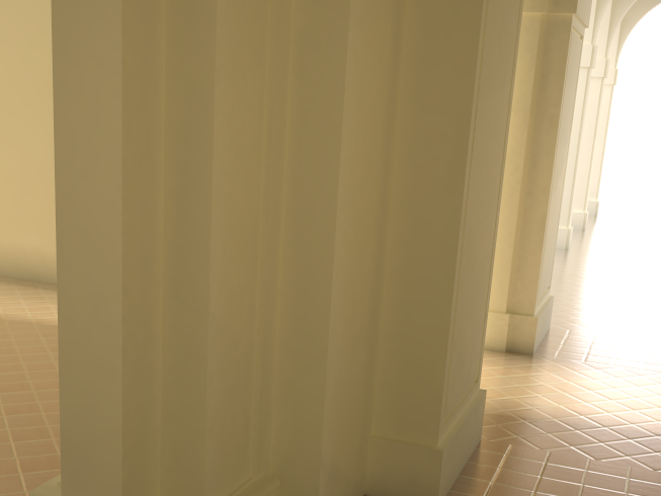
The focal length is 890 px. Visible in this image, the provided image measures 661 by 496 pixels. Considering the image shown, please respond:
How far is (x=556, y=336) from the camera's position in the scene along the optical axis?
10833 mm

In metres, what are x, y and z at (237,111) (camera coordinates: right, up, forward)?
(-0.44, 0.63, 4.26)

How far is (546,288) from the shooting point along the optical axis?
10.7 metres

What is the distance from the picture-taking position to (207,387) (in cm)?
423

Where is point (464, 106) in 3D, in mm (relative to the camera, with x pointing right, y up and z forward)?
(788, 824, 5420)

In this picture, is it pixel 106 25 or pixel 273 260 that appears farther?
pixel 273 260

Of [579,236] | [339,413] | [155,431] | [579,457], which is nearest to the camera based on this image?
[155,431]

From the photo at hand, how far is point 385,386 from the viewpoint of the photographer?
5.80m

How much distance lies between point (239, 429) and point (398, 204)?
1815 millimetres

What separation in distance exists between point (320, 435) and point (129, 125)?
6.73 feet

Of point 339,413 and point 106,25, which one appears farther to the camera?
point 339,413

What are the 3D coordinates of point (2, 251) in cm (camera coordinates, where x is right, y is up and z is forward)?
(-460, -5, 1237)

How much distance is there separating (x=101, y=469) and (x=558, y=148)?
709cm

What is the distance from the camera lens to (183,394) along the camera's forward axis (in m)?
4.29

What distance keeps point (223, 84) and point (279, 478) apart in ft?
7.44

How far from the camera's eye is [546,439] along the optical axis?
23.6 ft

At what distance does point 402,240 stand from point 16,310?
254 inches

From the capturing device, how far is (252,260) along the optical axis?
4.59 meters

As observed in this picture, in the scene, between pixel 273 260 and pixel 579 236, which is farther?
pixel 579 236

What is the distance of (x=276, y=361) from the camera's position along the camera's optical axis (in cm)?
494

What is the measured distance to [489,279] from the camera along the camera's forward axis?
680 centimetres

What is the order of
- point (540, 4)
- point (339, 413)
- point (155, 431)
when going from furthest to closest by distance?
1. point (540, 4)
2. point (339, 413)
3. point (155, 431)

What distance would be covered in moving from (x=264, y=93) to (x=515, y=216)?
574 cm
